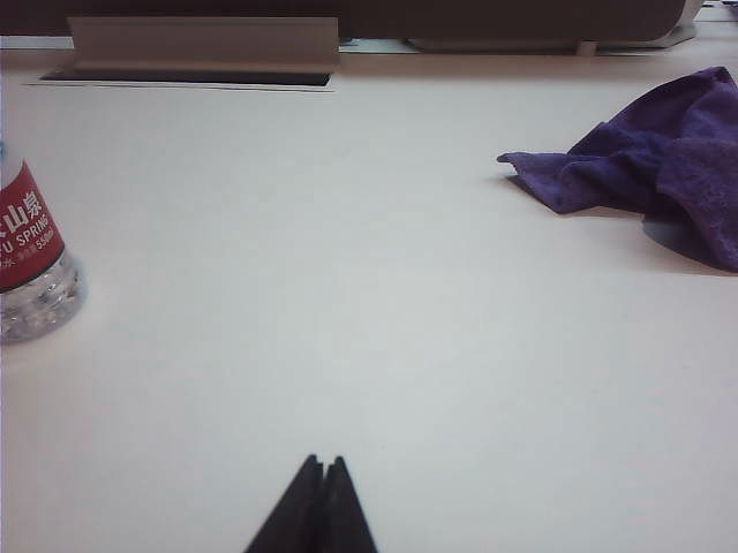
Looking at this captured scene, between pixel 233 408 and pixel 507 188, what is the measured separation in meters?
0.272

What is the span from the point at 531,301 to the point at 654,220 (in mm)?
135

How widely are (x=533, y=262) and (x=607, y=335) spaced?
7.2 centimetres

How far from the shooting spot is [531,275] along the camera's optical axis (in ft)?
1.074

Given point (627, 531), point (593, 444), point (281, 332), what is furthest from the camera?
point (281, 332)

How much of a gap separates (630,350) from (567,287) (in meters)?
0.055

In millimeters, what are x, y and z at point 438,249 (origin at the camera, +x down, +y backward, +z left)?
(-17, -352, -43)

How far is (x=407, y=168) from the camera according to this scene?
44.6 centimetres

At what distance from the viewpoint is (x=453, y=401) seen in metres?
0.252

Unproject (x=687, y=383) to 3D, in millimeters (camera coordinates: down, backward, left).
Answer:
(53, -258, -153)

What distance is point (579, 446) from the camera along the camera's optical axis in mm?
232

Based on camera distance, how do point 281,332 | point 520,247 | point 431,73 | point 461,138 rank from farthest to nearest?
1. point 431,73
2. point 461,138
3. point 520,247
4. point 281,332

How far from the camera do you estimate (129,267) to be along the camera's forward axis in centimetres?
34.3

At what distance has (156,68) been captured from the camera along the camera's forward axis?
685 mm

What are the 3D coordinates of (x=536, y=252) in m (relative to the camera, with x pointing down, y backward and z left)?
(-0.015, -0.346, -0.106)

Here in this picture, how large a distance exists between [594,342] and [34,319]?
303mm

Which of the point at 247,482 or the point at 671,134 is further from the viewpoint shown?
the point at 671,134

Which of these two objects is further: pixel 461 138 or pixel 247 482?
pixel 461 138

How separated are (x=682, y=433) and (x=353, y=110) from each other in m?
0.436

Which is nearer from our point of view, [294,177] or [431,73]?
[294,177]

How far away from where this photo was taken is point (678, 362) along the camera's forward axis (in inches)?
10.58

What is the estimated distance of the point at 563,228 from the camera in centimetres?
36.8

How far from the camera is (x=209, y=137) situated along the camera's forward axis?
0.508 m
